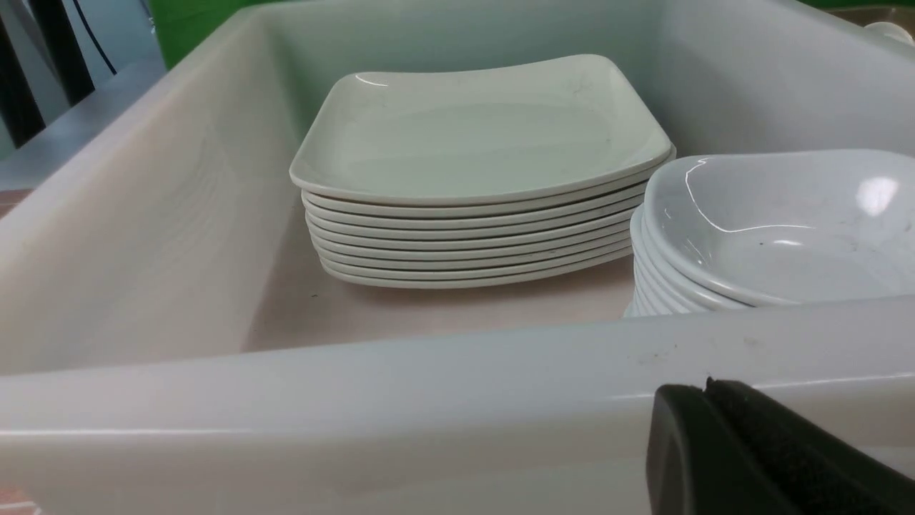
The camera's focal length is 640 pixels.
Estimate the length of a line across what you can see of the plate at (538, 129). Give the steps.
True size ~ 22.8 cm
Edges: (300, 148), (655, 119)
Size in the image = sqrt((655 - 300)**2 + (148 - 119)**2) = 356 px
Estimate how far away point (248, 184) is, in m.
0.426
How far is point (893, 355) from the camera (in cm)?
14.2
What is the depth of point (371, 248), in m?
0.373
